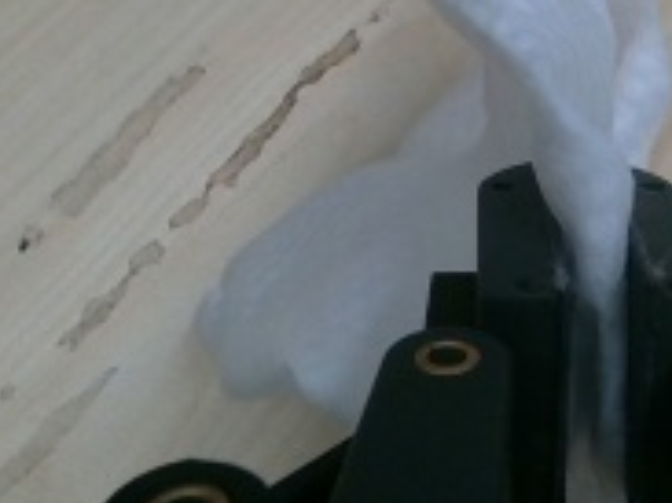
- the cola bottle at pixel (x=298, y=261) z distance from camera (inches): Not visible.
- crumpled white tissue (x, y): (x=530, y=12)
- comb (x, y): Can't see any comb.
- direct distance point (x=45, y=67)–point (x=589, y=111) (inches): 6.0
